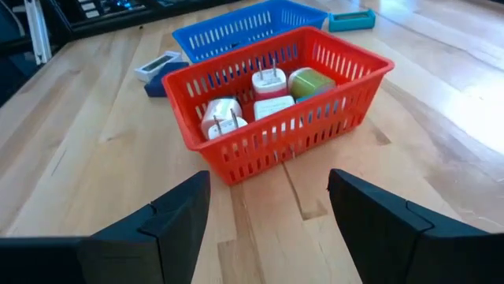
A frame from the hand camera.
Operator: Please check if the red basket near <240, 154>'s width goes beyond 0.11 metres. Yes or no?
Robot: yes
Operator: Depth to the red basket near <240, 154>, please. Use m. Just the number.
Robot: 0.172
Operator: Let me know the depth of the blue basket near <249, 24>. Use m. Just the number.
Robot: 0.346
